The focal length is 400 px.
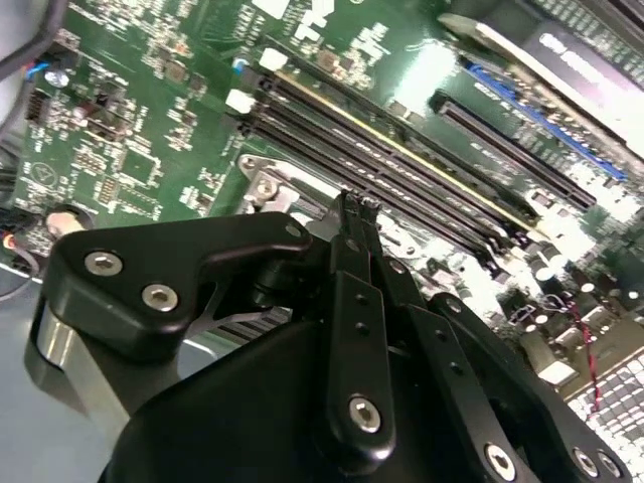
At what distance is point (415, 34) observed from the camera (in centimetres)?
15.7

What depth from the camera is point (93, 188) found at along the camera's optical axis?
196 mm

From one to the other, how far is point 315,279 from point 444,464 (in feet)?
0.190

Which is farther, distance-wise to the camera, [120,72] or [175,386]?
[120,72]

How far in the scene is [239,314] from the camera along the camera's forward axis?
10.5 cm

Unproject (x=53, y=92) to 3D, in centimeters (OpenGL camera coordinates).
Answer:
(-11.6, 6.4, -17.2)

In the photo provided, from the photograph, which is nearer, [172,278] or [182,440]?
[182,440]

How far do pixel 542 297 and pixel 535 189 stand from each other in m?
0.068

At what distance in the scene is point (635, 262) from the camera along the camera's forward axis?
203 mm

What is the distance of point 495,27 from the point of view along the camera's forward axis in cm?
9.6

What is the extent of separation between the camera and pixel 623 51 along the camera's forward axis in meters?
0.158

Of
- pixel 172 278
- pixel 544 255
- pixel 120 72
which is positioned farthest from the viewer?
pixel 544 255

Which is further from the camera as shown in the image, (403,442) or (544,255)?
(544,255)

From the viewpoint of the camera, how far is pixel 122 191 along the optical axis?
19.7 cm

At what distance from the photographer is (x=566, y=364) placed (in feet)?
0.705

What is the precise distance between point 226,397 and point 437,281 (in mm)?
169

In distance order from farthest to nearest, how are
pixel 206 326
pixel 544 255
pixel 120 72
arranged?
1. pixel 544 255
2. pixel 120 72
3. pixel 206 326

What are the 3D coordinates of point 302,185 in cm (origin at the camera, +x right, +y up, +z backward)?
(-0.9, 2.5, -19.0)

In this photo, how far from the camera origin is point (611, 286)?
0.210 meters

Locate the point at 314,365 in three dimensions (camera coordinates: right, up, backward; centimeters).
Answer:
(-0.1, -2.5, -7.8)

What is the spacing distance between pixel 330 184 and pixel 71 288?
0.137m

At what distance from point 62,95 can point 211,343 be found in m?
0.155

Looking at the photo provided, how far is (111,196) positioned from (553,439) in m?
0.202
